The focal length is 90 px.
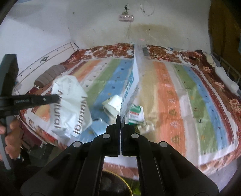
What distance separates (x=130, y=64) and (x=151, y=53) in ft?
1.236

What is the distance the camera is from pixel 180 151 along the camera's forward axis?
23.2 cm

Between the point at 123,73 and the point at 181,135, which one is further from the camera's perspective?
the point at 123,73

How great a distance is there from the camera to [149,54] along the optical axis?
0.915 meters

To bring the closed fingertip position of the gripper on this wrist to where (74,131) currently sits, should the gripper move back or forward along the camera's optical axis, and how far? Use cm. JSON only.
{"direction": "forward", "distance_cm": 4.2}

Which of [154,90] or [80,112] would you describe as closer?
[80,112]

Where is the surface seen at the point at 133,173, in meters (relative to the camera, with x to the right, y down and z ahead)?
(0.046, 0.259, 0.224)

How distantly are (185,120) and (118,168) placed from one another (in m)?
0.337

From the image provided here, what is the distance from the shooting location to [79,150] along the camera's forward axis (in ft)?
0.194

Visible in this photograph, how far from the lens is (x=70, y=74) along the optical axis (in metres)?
0.805

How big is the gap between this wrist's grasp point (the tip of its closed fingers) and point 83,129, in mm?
107

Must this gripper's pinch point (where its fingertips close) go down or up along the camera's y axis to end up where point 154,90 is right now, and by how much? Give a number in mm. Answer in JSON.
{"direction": "up", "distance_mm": 62}

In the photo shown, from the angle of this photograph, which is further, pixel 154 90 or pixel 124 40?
pixel 124 40

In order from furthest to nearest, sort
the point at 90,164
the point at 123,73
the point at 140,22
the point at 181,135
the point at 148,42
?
the point at 148,42, the point at 140,22, the point at 123,73, the point at 181,135, the point at 90,164

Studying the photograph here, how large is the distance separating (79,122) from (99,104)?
0.897 feet

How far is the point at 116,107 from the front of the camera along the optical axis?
0.362m

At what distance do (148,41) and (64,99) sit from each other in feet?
3.880

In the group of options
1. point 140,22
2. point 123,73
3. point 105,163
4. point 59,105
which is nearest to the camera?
point 59,105

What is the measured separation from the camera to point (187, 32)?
2.332 feet

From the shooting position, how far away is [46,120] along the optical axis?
0.386 m

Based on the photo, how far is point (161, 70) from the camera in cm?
66.8

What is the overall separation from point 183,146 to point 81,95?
1.231ft

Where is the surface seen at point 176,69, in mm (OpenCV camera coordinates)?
(491, -221, 664)

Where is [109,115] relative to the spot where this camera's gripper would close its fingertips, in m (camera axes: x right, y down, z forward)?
(-0.045, 0.051, 0.264)

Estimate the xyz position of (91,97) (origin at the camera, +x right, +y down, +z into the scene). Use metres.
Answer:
(-0.160, 0.010, 0.505)

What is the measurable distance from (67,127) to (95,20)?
138.8 cm

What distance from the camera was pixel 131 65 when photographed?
2.459 feet
